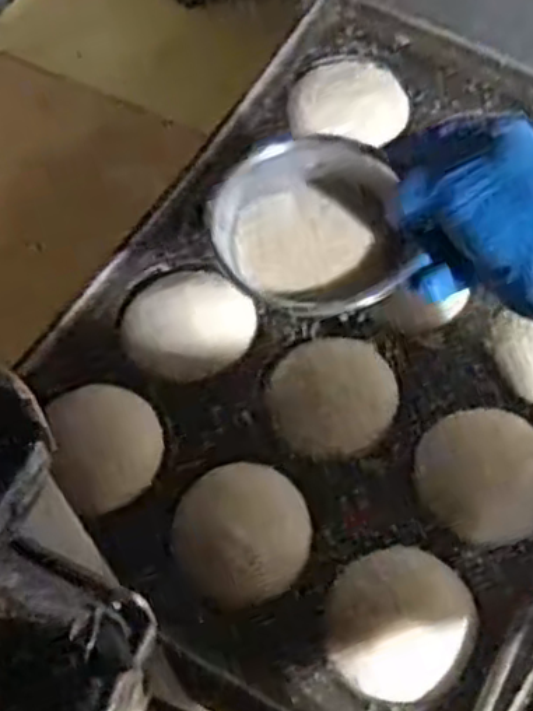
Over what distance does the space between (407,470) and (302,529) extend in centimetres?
8.2

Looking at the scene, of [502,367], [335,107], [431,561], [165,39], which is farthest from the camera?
[165,39]

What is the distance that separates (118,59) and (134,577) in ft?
5.902

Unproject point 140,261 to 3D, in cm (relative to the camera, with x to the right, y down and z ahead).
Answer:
(-8.8, -6.5, 66.8)

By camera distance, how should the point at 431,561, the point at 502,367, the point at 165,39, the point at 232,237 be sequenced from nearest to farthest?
the point at 232,237, the point at 431,561, the point at 502,367, the point at 165,39

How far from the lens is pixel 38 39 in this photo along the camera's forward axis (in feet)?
7.075

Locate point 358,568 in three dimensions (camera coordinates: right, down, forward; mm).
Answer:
(59, 136, 580)

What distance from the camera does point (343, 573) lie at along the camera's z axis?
0.579 m

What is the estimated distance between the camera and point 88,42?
215.7 centimetres

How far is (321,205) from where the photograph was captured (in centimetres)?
51.8

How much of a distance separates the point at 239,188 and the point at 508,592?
29.3 centimetres

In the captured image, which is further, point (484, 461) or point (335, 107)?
point (335, 107)

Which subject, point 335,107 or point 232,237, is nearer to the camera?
point 232,237

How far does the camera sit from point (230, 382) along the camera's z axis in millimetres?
641

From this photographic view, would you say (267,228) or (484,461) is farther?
(484,461)

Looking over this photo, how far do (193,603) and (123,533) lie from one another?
0.063 metres

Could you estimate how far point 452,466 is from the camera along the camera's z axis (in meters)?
0.611

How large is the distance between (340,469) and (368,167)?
203 mm

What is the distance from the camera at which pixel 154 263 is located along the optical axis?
670 millimetres

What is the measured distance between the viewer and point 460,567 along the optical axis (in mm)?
576

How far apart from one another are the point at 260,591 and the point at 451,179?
0.910 feet

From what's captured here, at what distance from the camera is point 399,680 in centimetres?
54.0

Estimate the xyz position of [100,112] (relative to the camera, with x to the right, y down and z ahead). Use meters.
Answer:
(-0.313, -0.453, 1.823)
